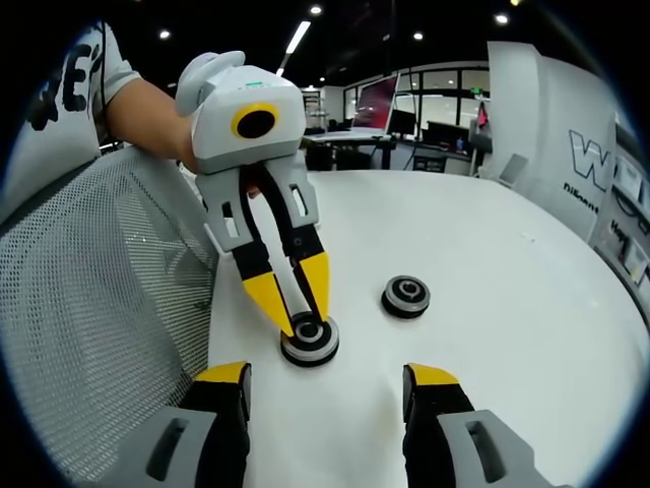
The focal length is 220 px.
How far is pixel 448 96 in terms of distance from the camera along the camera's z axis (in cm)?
234.6

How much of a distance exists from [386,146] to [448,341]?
72.6cm

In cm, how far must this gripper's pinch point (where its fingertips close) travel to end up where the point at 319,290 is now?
4.7

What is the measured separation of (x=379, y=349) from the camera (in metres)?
0.153

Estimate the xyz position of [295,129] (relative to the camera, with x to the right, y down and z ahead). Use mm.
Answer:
(-19, -76, 108)

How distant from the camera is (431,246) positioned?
27.8 centimetres

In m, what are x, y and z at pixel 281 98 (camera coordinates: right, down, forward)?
(-0.024, -0.085, 0.088)

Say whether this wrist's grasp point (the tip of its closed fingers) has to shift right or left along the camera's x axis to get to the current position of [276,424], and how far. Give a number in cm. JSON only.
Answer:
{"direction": "left", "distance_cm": 3.6}

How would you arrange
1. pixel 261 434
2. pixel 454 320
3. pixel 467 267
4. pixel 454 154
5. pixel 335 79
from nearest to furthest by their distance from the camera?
pixel 261 434, pixel 454 320, pixel 467 267, pixel 454 154, pixel 335 79

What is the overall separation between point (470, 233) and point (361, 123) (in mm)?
670

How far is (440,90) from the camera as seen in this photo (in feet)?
7.998

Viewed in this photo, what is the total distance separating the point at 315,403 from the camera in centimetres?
11.9

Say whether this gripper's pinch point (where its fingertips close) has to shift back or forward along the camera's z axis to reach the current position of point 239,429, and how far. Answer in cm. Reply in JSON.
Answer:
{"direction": "back", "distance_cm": 6.7}

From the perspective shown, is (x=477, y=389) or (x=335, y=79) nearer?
(x=477, y=389)

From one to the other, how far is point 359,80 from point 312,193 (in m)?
5.256

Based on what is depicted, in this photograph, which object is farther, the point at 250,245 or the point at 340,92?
the point at 340,92

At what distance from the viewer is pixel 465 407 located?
56 mm

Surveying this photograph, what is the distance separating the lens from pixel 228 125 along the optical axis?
8.5 centimetres

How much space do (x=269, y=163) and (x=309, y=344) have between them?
128 mm

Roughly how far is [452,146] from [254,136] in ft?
8.864

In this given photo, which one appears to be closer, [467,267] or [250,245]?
[250,245]

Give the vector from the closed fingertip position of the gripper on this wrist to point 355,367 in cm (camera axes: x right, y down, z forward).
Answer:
(1.7, 1.6, 1.5)

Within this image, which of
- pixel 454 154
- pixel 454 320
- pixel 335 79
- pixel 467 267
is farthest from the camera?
pixel 335 79

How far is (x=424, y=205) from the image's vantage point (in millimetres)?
407

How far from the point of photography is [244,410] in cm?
7.4

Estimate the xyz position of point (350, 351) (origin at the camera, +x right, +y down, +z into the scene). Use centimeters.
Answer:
(1.8, 7.0, 15.2)

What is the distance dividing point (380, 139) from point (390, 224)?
1.406 feet
